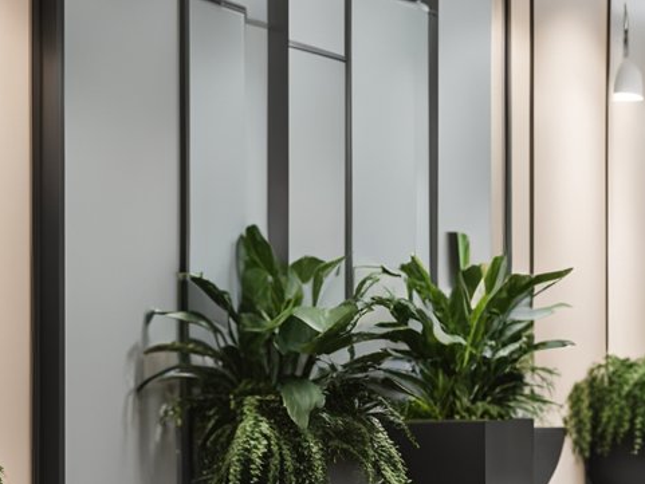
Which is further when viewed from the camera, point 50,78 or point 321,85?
point 321,85

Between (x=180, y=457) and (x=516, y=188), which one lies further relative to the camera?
(x=516, y=188)

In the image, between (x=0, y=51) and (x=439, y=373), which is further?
(x=439, y=373)

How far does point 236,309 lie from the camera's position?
23.2 ft

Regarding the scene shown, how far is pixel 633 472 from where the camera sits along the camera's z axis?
11.5 metres

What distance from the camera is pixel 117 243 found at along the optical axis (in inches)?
255

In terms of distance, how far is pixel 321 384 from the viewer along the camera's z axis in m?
6.91

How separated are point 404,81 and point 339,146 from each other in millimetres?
675

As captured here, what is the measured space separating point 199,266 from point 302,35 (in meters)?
1.34

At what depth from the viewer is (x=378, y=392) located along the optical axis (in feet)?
23.9

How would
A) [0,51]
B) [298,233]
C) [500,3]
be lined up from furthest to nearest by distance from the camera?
[500,3] > [298,233] > [0,51]

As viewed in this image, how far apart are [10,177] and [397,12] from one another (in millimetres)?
3032

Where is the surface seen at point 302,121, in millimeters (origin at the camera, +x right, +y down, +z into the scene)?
(-77, -465, 7911)

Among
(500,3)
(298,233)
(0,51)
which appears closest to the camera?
(0,51)

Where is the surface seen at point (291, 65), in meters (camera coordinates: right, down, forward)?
(-0.12, -0.68, 7.85)

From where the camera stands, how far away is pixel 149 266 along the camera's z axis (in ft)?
21.9

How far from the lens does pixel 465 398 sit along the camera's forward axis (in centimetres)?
812

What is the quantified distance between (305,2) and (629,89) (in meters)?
3.78

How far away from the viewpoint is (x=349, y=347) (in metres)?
7.48

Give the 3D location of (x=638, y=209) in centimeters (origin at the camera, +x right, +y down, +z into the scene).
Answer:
(199, -20, 1284)

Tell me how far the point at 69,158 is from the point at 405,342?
91.2 inches

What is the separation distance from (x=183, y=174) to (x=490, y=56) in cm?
334

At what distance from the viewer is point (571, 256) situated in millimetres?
11403
